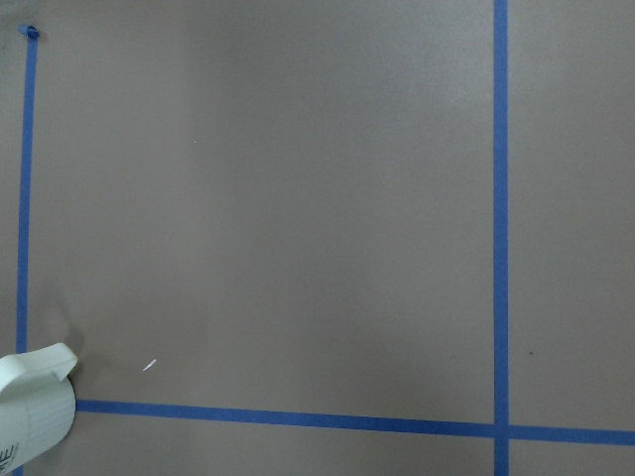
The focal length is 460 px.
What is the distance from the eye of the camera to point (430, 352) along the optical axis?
0.34m

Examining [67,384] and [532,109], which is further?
[67,384]

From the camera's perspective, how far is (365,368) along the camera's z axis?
0.35m

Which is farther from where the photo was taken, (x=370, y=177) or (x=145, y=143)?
(x=145, y=143)

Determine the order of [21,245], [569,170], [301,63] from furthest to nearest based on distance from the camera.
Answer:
1. [21,245]
2. [301,63]
3. [569,170]

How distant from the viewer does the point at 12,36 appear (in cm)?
41.4

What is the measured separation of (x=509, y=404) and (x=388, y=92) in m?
0.25

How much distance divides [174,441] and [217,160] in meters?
0.23

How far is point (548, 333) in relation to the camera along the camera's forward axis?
0.33 meters

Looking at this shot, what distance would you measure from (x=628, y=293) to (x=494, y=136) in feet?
0.48

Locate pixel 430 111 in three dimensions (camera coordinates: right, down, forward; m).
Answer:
(0.087, -0.097, 0.354)

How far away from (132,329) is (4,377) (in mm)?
95

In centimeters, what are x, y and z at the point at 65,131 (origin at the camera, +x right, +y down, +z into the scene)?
(-22.1, -9.2, 40.1)

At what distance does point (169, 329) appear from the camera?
1.233 feet

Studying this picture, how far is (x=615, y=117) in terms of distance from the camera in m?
0.33

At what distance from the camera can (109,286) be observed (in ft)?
1.27

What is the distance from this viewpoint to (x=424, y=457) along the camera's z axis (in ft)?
1.12

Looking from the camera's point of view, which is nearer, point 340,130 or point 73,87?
point 340,130

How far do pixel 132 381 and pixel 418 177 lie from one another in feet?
0.94

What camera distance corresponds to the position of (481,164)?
0.35 meters

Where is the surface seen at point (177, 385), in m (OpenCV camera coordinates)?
(-0.114, 0.121, 0.372)

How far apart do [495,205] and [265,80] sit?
0.681ft

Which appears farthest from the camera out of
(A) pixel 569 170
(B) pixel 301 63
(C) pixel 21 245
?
(C) pixel 21 245
